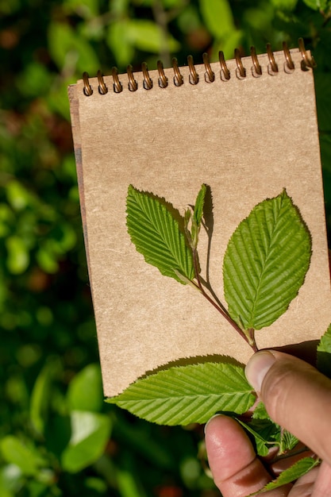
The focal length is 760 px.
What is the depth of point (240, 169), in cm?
30.2
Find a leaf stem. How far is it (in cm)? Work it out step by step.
Pixel: (220, 310)
Endpoints: (192, 248), (255, 351)
Size in the image = sqrt((255 - 192)^2 + (351 - 248)^2) = 121 px
True size: about 4.9 cm
Distance from the camera = focal length * true size / size in the image = 760 * 4.9 / 121 = 30.8 cm
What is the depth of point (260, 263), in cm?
29.6
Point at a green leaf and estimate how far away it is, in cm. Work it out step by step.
Pixel: (187, 394)
Endpoints: (108, 402), (251, 387)
Size in the image = sqrt((251 - 108)^2 + (402 - 387)^2) = 144 px
True size: about 5.8 cm
Distance from the camera = focal length * true size / size in the image = 760 * 5.8 / 144 = 30.6 cm
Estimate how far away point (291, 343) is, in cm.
31.0
